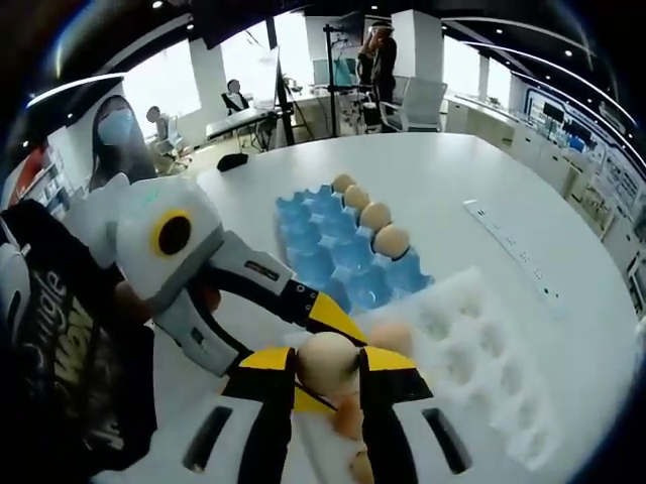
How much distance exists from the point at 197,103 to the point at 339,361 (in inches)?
193.21

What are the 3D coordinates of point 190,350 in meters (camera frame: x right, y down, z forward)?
(-0.082, 0.061, 0.099)

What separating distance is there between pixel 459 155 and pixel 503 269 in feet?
1.520

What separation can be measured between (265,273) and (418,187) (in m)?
0.379

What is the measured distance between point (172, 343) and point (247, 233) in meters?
0.214

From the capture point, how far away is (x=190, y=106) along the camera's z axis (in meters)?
2.914

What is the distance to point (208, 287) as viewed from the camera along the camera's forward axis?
14.5 centimetres

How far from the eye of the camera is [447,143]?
1.994ft

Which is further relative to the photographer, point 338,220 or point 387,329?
point 338,220

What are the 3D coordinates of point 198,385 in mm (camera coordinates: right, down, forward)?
(-145, 154, 172)

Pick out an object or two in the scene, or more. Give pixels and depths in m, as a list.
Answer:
- wide white tabletop [454, 171]: 0.451 m
- blue egg tray [328, 252]: 0.246 m
- white tray [474, 373]: 0.137 m
- held egg [327, 361]: 0.103 m

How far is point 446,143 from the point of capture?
60.4cm

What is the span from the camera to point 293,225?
0.984ft

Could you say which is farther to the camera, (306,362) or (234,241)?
(234,241)

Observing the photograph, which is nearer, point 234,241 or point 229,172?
point 234,241

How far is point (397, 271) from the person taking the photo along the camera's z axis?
9.28 inches

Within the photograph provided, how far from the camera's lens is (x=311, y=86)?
6.698ft

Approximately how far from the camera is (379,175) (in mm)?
437
